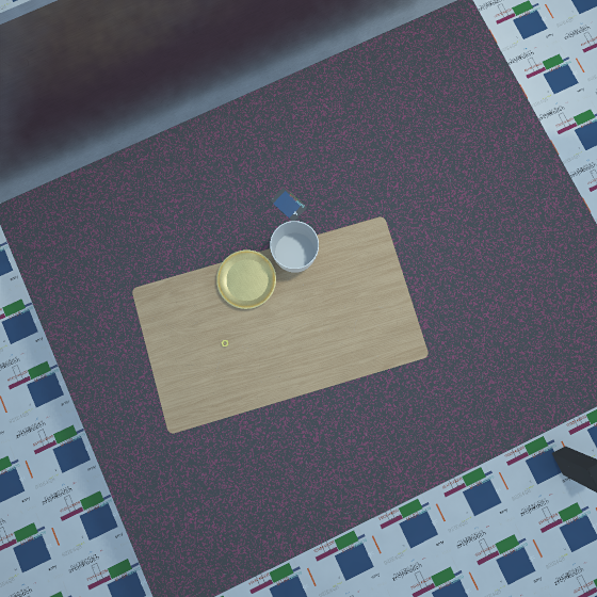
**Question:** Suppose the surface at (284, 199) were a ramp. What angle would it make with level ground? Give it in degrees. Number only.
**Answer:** 0

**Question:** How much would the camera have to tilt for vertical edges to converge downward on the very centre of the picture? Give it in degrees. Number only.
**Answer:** 5

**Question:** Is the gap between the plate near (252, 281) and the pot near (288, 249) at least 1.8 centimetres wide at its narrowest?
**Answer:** No.

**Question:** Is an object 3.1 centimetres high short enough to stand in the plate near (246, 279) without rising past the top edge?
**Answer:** No.

